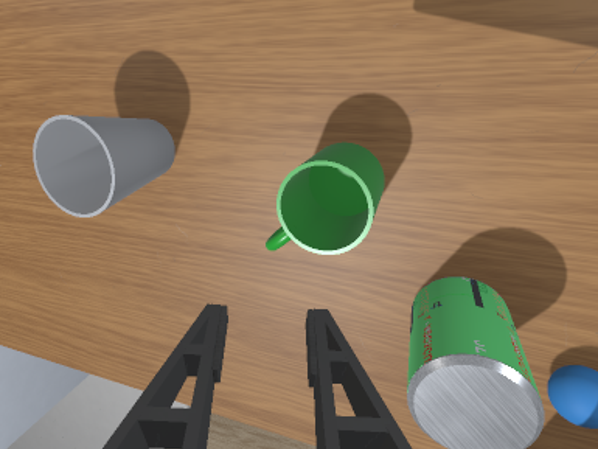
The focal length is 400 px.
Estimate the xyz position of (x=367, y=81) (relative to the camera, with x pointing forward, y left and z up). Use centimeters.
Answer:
(30.8, -5.2, 11.2)

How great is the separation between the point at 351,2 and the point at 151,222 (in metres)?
0.284

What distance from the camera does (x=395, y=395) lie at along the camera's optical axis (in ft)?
1.303

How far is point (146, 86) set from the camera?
361 mm

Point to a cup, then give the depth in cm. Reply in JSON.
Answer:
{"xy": [86, 162], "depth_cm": 34.3}

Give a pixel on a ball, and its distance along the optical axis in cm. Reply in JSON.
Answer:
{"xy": [584, 396], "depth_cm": 30.6}

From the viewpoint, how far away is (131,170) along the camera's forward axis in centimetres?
30.4

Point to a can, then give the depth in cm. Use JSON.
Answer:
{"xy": [469, 372], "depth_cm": 24.4}

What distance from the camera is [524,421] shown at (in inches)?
9.65

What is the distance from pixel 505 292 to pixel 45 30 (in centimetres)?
49.0

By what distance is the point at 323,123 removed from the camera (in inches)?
12.90

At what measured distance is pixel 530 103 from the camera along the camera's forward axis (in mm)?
285

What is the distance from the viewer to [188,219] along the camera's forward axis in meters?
0.398

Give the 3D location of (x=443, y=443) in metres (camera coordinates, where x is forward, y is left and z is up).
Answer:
(0.266, -0.089, -0.137)

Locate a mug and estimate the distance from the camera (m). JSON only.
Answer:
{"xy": [330, 201], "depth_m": 0.345}

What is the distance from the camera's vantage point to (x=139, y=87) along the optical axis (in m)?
0.364

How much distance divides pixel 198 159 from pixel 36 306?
0.345m
